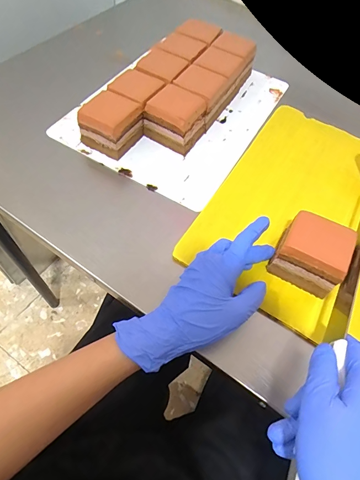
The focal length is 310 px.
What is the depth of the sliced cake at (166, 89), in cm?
45.2
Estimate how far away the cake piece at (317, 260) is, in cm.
32.8
